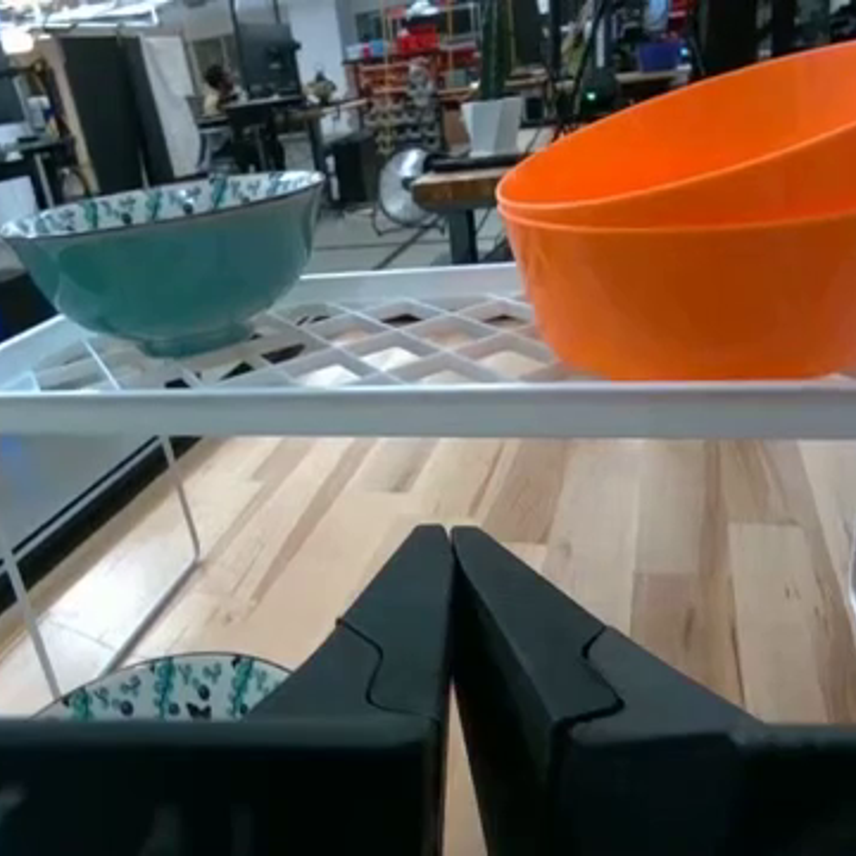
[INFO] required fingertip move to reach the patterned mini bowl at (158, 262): Left 3.5 inches / up 0.9 inches / forward 6.4 inches
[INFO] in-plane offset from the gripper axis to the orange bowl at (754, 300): Right 3.1 inches / up 0.9 inches
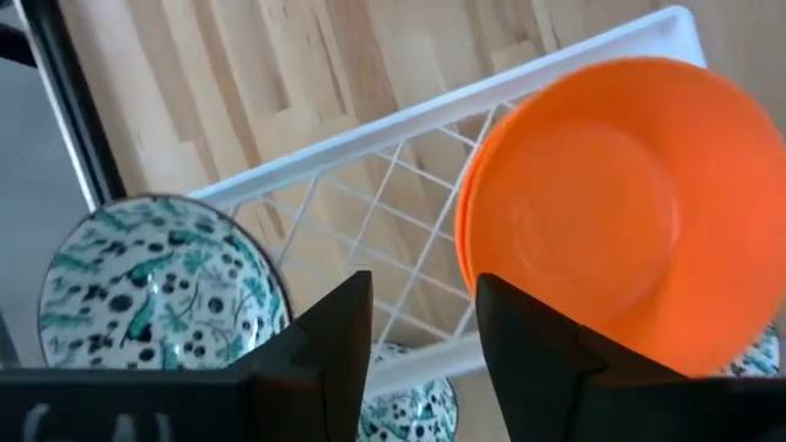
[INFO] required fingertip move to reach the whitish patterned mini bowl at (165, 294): Left 5.3 inches / down 2.1 inches / forward 3.6 inches
